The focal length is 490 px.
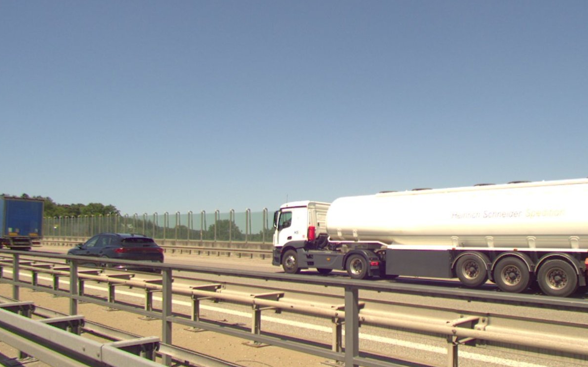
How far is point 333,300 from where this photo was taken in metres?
11.6

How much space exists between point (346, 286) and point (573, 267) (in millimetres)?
6811

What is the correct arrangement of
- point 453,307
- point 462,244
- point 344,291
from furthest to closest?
point 462,244 > point 344,291 > point 453,307

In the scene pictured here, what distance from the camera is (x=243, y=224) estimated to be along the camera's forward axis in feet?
122

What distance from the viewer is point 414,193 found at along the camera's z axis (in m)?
17.6

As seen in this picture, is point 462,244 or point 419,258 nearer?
point 462,244

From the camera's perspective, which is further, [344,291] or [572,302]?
[344,291]

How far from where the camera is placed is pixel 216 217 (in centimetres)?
3982

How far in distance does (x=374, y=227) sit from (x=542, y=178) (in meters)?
6.00

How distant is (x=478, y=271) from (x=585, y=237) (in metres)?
3.23

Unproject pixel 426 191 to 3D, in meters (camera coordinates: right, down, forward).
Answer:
(4.71, 0.29, 17.13)

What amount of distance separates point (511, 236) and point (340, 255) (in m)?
6.66

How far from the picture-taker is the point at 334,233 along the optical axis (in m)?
19.2

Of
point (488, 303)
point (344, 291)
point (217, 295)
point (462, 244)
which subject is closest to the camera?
point (217, 295)

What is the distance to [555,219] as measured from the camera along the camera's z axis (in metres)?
13.3

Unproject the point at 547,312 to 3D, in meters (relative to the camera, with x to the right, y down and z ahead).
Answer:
(5.48, 2.69, 10.03)

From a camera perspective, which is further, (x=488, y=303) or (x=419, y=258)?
(x=419, y=258)

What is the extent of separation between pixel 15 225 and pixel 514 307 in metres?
33.0

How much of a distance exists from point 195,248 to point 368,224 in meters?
7.12

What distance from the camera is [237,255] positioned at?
37.5m

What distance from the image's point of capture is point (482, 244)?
14.9 meters

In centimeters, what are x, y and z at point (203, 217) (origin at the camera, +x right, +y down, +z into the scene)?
(-745, 279, 4146)

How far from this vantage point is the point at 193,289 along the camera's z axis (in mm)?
7470
